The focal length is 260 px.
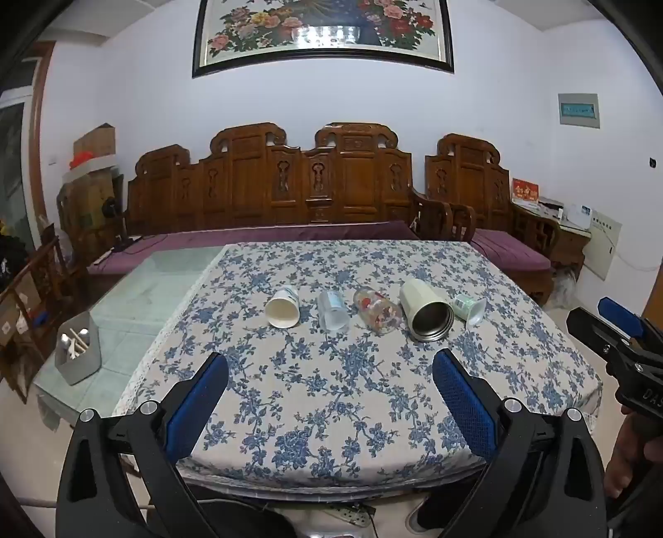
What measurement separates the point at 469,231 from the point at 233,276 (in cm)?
98.8

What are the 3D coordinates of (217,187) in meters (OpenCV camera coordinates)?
(-0.748, -0.619, 1.473)

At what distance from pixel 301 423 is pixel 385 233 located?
1.18 m

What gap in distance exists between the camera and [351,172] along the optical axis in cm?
146.5

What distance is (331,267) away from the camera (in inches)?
29.54

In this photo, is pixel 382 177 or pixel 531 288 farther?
pixel 382 177

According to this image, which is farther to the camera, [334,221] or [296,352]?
[334,221]

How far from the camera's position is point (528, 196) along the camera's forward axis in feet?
4.72

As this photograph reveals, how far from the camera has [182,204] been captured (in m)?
1.49

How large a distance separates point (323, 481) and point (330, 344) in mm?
252

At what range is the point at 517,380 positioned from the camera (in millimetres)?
350

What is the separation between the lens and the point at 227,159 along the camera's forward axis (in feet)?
4.67

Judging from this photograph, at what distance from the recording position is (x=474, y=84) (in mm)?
1184

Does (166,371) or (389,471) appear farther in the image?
(166,371)

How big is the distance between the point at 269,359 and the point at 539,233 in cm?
165.0

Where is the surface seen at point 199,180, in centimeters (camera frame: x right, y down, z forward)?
(-88.8, -68.2, 145.4)

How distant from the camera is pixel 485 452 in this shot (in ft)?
0.18

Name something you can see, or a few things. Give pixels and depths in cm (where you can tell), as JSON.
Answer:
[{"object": "white paper cup", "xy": [283, 308], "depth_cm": 49.6}, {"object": "bare glass tabletop", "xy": [158, 286]}, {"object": "floral tablecloth", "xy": [332, 393], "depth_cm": 36.5}, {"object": "carved wooden sofa", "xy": [290, 186], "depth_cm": 148.5}, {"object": "small green-and-white cup", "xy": [469, 308], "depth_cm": 47.5}, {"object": "clear plastic cup", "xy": [332, 311]}]
